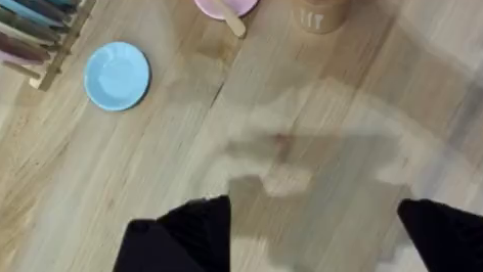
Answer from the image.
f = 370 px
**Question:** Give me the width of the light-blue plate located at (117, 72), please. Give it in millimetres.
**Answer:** The physical width of the light-blue plate located at (117, 72) comes out to 79 millimeters.

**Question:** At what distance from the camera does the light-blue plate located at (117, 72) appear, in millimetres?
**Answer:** The camera's distance to the light-blue plate located at (117, 72) comes out to 431 millimeters.

